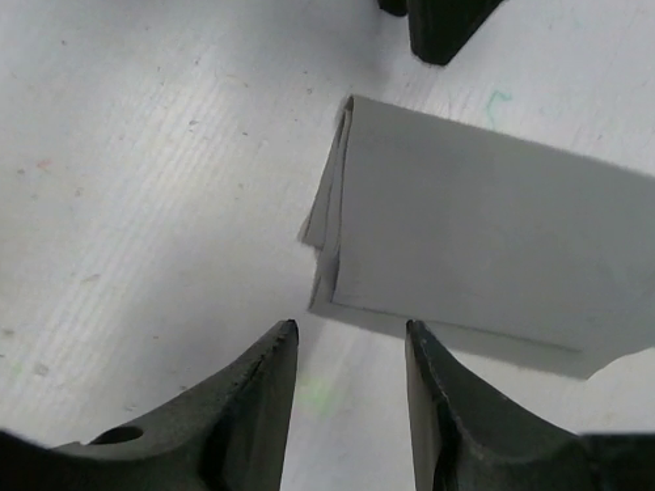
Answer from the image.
how far r the fingers from the grey cloth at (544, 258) 0.112 m
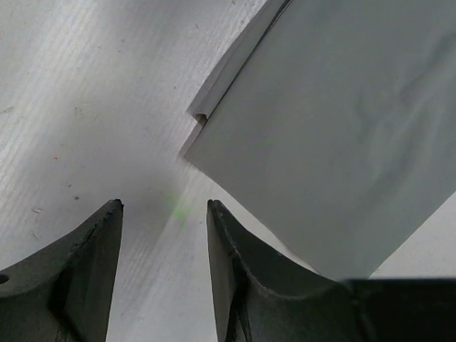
how far r the fingers from the grey cloth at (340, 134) 0.108 m
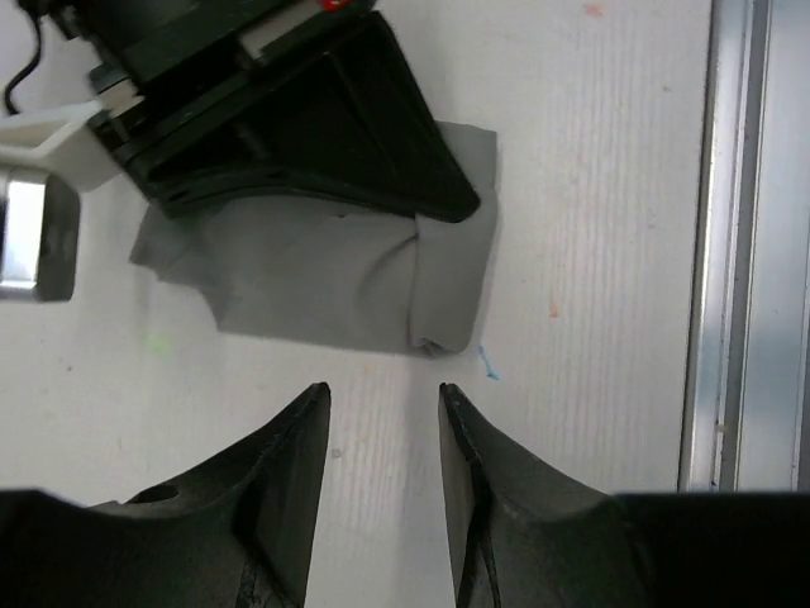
how far r the fingers from the grey fabric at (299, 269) 0.100 m
